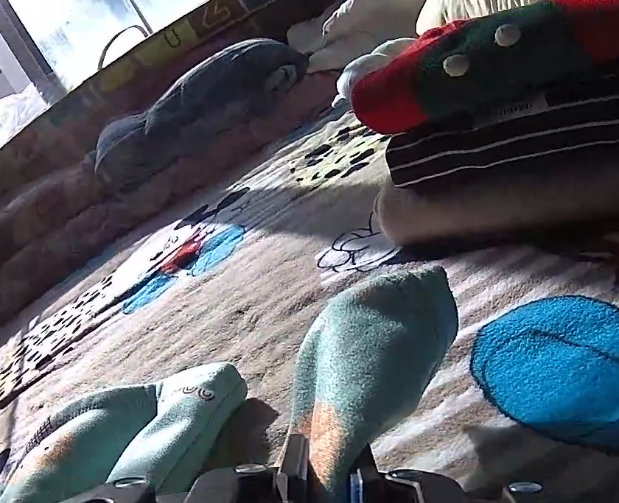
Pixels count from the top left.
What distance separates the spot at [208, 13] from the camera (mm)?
1528 millimeters
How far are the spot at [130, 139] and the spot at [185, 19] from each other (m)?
0.543 meters
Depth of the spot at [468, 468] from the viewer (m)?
0.184 meters
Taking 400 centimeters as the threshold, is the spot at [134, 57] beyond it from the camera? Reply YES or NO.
NO
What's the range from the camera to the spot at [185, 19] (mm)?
1524 millimeters
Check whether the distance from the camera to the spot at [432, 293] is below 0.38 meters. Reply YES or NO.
YES
